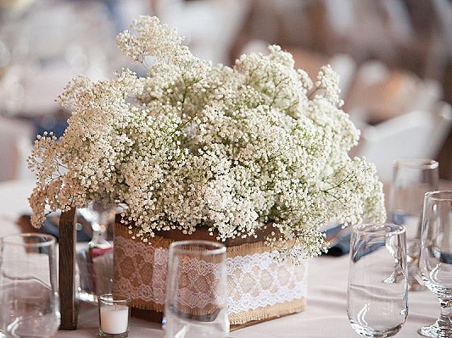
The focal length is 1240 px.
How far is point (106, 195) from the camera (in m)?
1.490
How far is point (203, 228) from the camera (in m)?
1.464
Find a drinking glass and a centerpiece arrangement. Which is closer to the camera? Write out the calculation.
Drinking glass: pixel (412, 207), depth ≈ 175.9 cm
Centerpiece arrangement: pixel (209, 148), depth ≈ 145.3 cm
Comparison: 145.3 < 175.9
Answer: centerpiece arrangement
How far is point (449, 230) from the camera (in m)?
1.437
